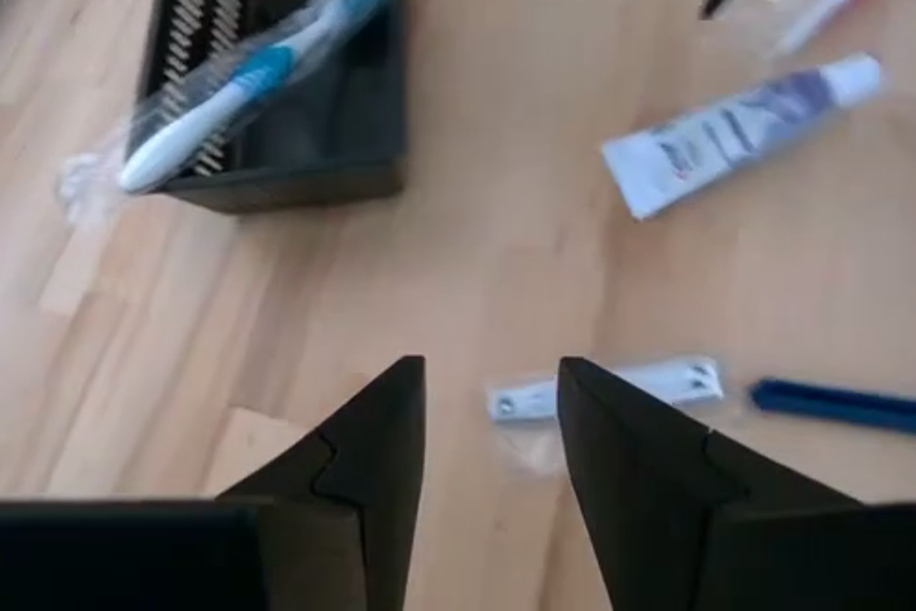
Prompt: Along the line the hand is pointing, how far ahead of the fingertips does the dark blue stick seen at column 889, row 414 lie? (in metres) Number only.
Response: 0.070

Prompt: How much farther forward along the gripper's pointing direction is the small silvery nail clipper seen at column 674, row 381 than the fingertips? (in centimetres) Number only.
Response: 8.2

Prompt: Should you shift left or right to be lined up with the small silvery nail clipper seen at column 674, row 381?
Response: right

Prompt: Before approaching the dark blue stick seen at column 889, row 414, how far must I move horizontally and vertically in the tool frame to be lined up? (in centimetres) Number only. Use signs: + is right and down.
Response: 13.5, 5.0

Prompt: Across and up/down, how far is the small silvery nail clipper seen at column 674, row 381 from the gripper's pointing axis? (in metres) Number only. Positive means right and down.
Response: 0.069, 0.044

